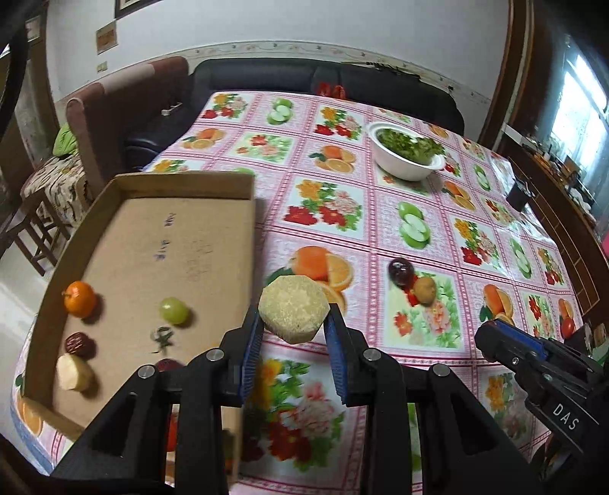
Input: Where would the pale peeled sugarcane chunk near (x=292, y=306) be in the camera's coordinate system (x right, y up, z backward)? Give x, y, z in centimeters.
Output: (0.0, -2.6, -10.4)
